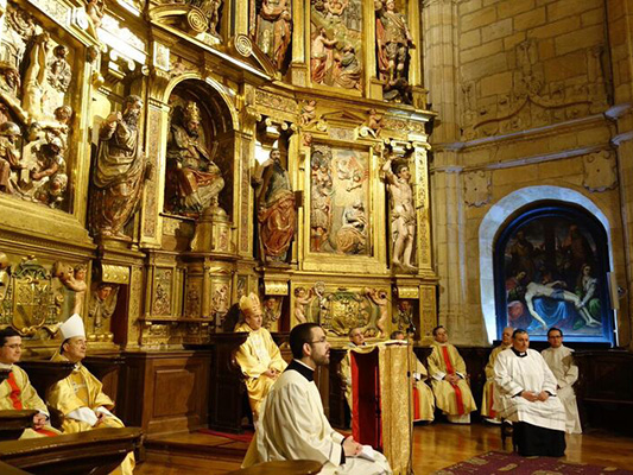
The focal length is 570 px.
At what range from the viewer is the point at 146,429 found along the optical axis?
6.70 meters

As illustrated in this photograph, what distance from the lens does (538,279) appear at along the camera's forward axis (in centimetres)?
1057

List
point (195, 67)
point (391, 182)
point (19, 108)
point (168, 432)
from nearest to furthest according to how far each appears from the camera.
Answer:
point (19, 108) → point (168, 432) → point (195, 67) → point (391, 182)

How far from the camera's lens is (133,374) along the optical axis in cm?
682

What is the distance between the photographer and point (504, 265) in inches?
437

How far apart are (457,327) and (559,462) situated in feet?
15.1

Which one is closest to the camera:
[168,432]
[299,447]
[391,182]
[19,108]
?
[299,447]

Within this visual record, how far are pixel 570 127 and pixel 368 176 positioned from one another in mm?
3659

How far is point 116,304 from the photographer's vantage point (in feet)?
23.9

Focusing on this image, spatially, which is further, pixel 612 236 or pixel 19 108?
pixel 612 236

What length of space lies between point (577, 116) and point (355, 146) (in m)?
3.96

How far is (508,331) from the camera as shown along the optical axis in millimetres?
9003

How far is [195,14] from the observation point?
846 centimetres

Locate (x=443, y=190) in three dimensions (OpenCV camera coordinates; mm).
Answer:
(2520, -931, 11362)

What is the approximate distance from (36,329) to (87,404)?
4.10 ft

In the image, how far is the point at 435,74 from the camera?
11760mm

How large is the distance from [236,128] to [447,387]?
17.4 ft

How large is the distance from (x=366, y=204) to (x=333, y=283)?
5.61ft

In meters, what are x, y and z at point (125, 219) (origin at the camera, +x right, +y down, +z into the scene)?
(-2.38, -0.23, 7.14)

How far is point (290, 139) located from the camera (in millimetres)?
9999

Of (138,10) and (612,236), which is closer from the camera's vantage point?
(138,10)

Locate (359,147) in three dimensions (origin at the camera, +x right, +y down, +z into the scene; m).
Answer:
(0.80, -1.69, 10.77)

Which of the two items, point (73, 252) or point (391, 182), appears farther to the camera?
point (391, 182)
